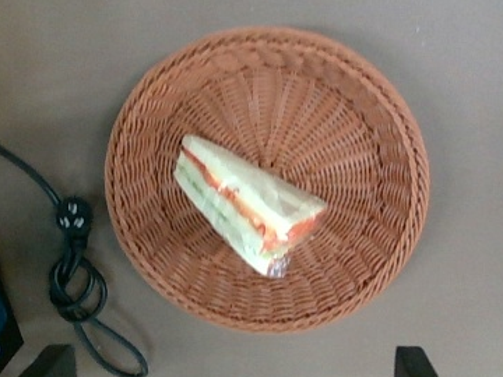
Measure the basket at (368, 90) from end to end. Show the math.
Physical span ≈ 29.6 cm
Edge pixels: (105, 180), (429, 180)
Span in pixels = 429 - 105 = 324 px
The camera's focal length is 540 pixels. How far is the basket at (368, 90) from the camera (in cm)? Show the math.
Depth = focal length * physical span / span in pixels = 540 * 29.6 / 324 = 49.3 cm
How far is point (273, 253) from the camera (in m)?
0.434
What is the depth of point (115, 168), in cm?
49.4
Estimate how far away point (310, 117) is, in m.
0.515
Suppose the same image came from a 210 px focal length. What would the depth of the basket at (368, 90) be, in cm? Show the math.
Depth = focal length * physical span / span in pixels = 210 * 29.6 / 324 = 19.2 cm
